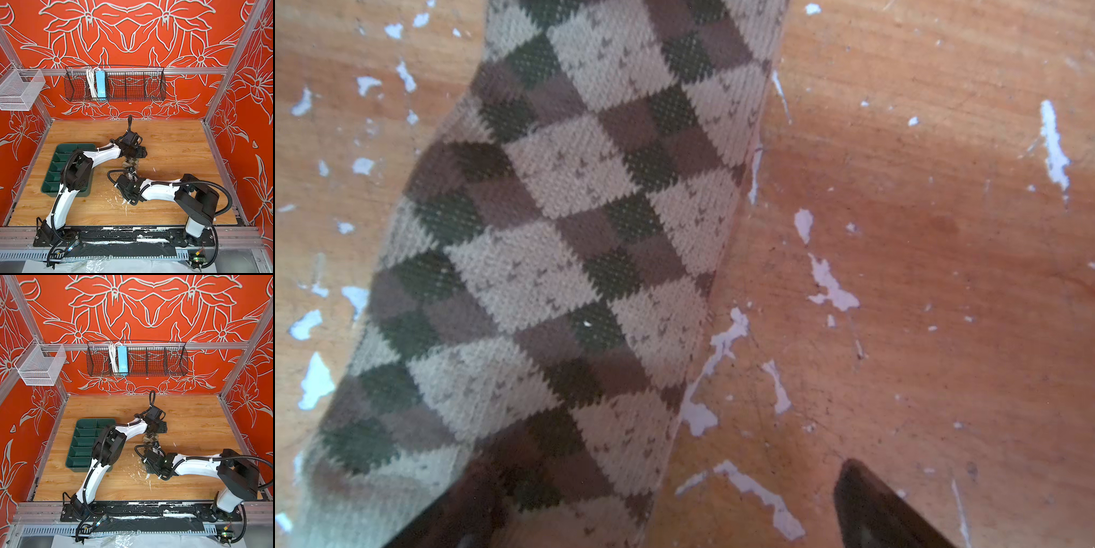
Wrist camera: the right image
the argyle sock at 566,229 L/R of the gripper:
Left
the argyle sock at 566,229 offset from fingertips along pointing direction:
35 mm
